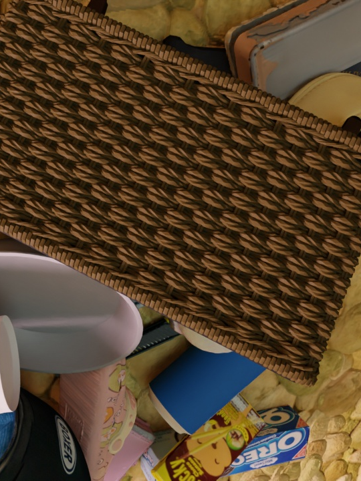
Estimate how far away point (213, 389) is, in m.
0.700
